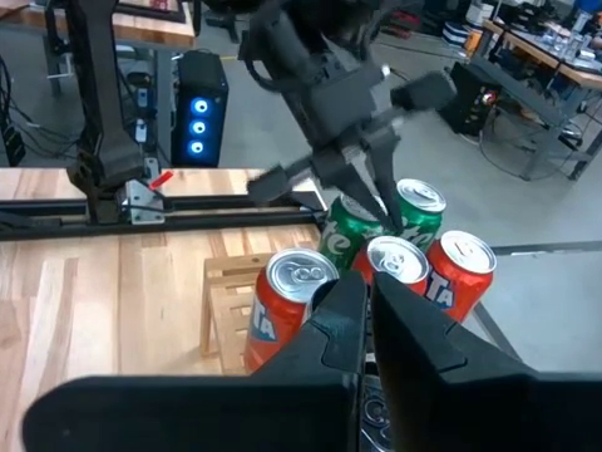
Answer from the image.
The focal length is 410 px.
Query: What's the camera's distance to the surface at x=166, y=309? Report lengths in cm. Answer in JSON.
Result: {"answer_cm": 59.9}
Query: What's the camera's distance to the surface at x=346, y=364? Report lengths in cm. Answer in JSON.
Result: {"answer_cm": 6.1}
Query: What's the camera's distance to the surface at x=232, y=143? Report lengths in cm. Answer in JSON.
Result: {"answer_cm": 257.3}
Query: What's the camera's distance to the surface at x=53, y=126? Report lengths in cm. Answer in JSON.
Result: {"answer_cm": 218.3}
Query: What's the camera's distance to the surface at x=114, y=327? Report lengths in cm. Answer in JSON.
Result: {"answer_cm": 56.5}
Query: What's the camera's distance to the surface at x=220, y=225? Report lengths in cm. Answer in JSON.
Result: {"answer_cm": 74.5}
